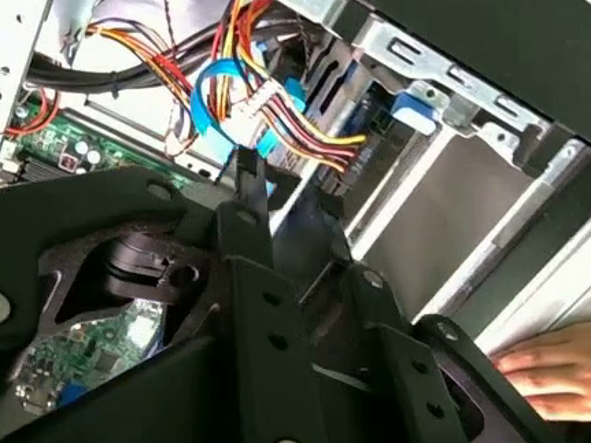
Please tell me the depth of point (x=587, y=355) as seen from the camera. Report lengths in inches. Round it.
about 18 in

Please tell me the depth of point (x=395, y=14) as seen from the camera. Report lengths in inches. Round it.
about 7 in

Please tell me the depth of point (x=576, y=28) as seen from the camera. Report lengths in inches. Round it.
about 8 in

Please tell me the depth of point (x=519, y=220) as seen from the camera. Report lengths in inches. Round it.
about 9 in

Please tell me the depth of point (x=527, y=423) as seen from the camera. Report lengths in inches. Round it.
about 4 in

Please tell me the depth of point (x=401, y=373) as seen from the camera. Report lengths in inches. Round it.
about 4 in

